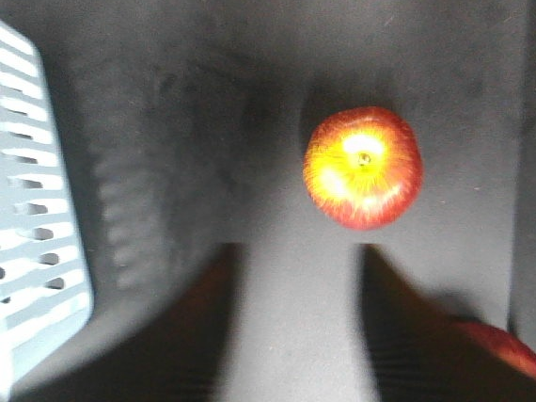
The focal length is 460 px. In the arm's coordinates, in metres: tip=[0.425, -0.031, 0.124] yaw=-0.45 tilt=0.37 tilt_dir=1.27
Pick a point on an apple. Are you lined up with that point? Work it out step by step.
Apple: at (362, 166)
Where the gripper would land: (308, 202)
Error right in the picture: about 0.031 m
Error up in the picture: about 0.028 m
Picture right, in the arm's axes = (cos(yaw), sin(yaw)) = (cos(-0.45), sin(-0.45)) = (0.900, -0.435)
Picture up, in the arm's axes = (-sin(yaw), cos(yaw)) = (0.435, 0.900)
Move = error right * picture right + error up * picture up = 0.031 * (0.900, -0.435) + 0.028 * (0.435, 0.900) = (0.040, 0.012) m
Target = tip + move = (0.425, -0.031) + (0.040, 0.012) = (0.465, -0.019) m
Distance to move = sqrt(0.040^2 + 0.012^2) = 0.042 m
Lined up (within 0.02 m)? 0.042 >= 0.02, so no
